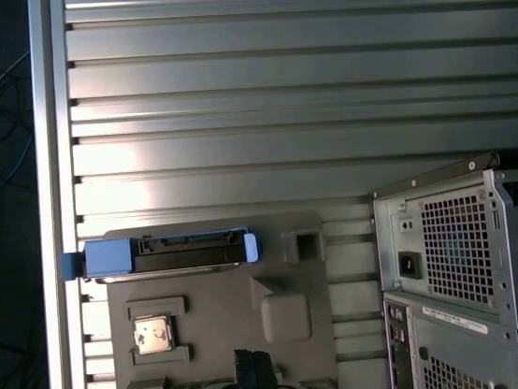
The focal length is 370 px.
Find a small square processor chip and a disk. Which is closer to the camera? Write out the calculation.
Small square processor chip: pixel (151, 335), depth ≈ 35.0 cm
Disk: pixel (165, 255), depth ≈ 21.7 cm
Comparison: 21.7 < 35.0
Answer: disk
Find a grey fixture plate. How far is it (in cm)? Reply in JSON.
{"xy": [225, 299], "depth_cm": 36.6}
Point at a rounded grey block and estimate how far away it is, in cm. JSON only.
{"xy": [286, 319], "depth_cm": 22.8}
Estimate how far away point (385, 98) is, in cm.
38.3
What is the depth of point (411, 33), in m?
0.385
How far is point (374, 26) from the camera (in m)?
0.384
